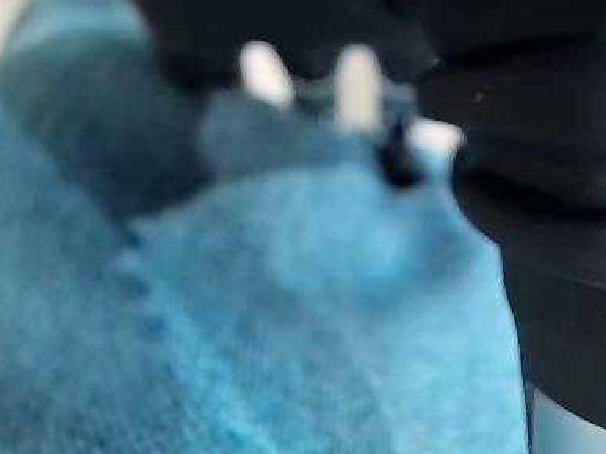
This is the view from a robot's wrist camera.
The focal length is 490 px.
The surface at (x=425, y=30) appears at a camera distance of 6.7 centimetres.
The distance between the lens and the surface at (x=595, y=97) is 4.8 centimetres.
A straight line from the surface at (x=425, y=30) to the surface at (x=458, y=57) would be 0.7 centimetres long.
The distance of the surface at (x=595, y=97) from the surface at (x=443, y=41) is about 2.2 centimetres.
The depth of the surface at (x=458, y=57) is 6.3 centimetres.
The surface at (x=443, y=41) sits 6.4 centimetres from the camera.
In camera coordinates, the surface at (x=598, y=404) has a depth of 6.1 centimetres.
